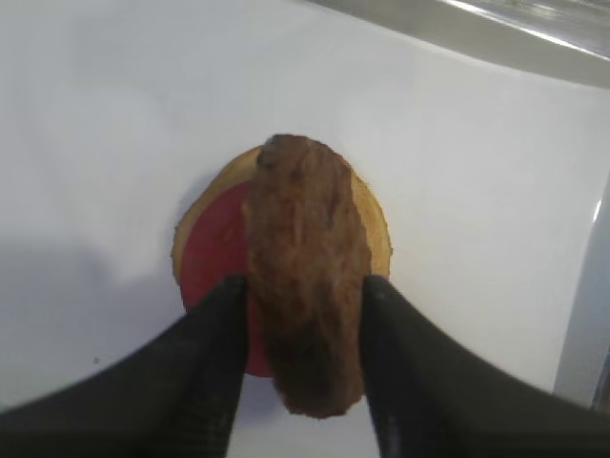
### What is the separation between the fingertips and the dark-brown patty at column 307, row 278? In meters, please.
Measured at the fingertips, my distance to the dark-brown patty at column 307, row 278 is 0.016 meters.

